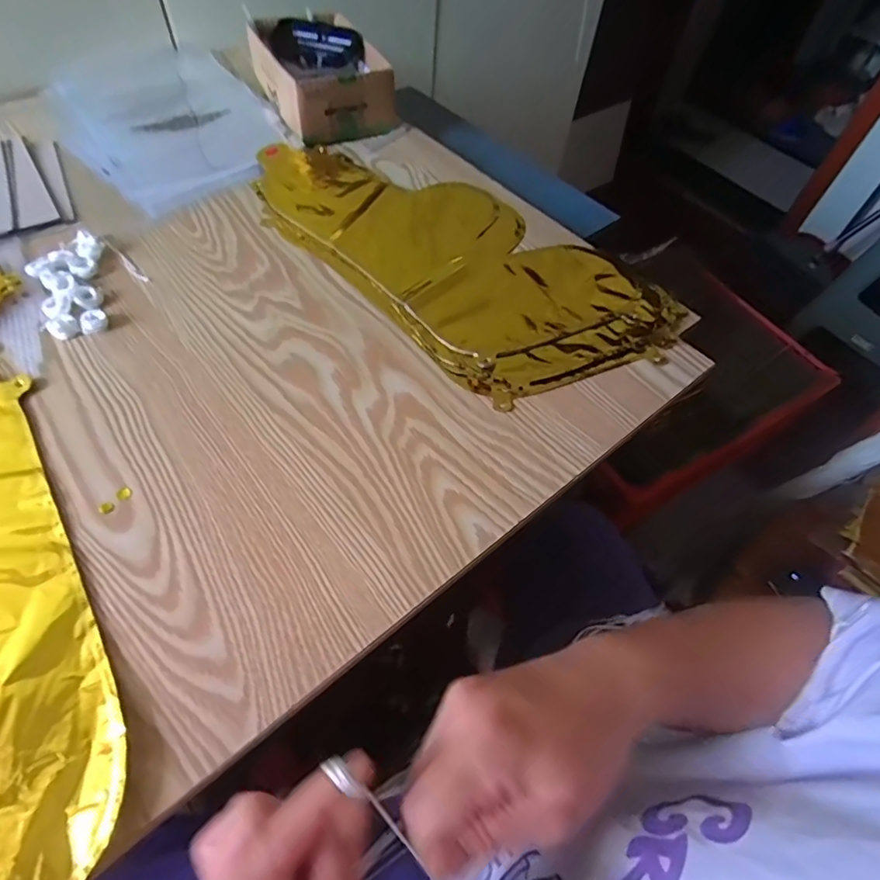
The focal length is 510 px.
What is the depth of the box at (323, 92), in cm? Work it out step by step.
Edges: (256, 78), (394, 78)
Physical span ≈ 17.2 cm
Span in pixels = 394 - 256 = 138 px
Depth = focal length · physical span / span in pixels = 510 · 17.2 / 138 = 63.6 cm
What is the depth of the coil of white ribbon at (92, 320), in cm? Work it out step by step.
Edges: (79, 321), (108, 321)
Physical span ≈ 2.5 cm
Span in pixels = 108 - 79 = 29 px
Depth = focal length · physical span / span in pixels = 510 · 2.5 / 29 = 44.0 cm
